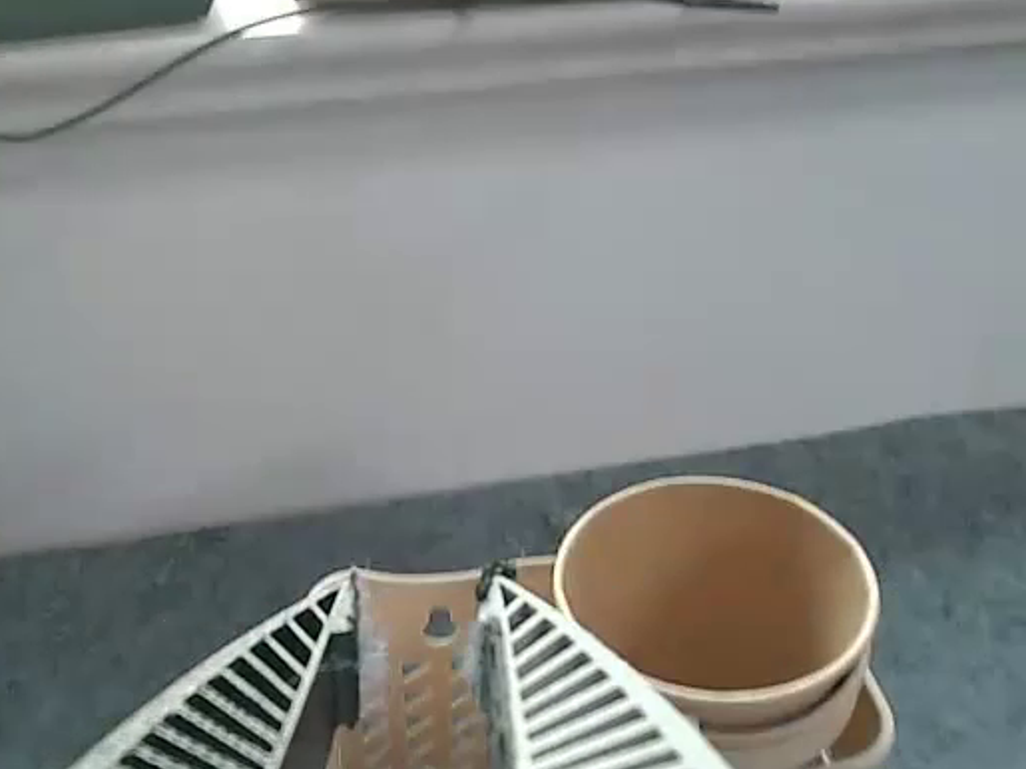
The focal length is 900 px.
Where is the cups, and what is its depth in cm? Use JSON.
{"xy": [718, 590], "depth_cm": 26.2}
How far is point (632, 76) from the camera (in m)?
0.38
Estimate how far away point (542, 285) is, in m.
0.46
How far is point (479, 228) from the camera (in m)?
0.43
